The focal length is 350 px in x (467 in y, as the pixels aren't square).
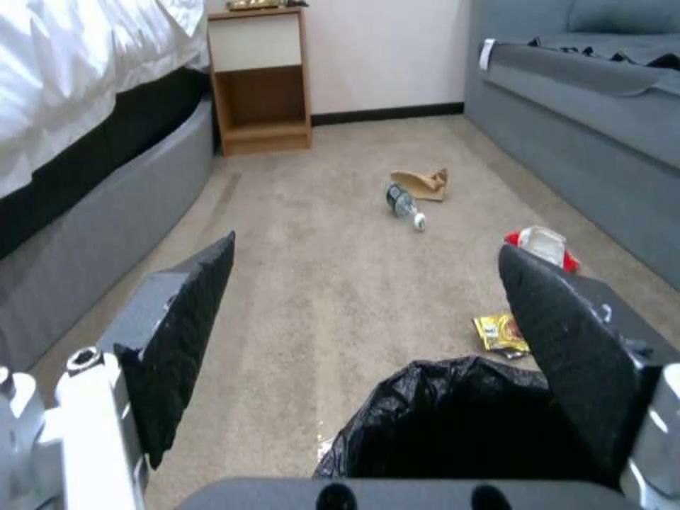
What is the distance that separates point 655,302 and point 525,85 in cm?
70.6

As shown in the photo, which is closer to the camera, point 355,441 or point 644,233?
point 355,441

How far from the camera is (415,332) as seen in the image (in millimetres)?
672

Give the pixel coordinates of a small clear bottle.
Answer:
[403, 204]

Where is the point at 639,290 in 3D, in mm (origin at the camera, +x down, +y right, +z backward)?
(58, 636, -728)

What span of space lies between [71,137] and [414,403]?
0.748 m

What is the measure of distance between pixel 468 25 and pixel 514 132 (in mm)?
657

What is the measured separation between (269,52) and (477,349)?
3.966 feet

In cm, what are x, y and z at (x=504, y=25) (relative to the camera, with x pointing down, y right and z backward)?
(-77.4, 74.4, -155.2)

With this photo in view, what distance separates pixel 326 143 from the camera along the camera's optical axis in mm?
1606

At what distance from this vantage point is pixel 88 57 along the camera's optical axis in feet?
2.173

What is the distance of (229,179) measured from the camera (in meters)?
1.333

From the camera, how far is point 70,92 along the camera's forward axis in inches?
24.63

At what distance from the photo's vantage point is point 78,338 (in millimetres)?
709

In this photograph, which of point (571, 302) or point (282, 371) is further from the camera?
point (282, 371)

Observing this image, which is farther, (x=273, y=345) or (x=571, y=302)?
(x=273, y=345)

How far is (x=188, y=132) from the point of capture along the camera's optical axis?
1.145 metres

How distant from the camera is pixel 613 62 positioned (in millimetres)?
832
